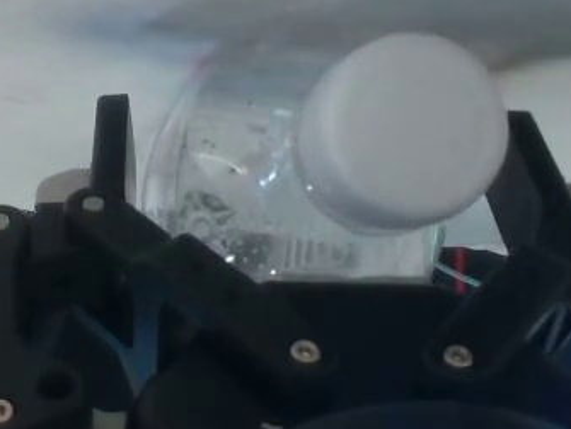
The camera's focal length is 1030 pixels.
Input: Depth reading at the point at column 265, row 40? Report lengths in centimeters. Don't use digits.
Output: Twenty-five centimetres.
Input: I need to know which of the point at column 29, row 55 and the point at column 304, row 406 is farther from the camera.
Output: The point at column 29, row 55.
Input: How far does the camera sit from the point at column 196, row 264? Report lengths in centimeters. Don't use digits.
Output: Fifteen centimetres.
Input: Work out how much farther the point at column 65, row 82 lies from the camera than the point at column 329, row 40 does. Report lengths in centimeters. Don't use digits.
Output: Five centimetres.
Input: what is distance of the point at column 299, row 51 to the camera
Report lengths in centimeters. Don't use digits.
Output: Twenty-six centimetres.
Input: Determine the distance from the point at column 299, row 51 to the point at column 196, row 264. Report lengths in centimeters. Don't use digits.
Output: Twelve centimetres.
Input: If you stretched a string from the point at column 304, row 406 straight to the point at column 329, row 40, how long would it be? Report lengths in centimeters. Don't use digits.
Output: Thirteen centimetres.
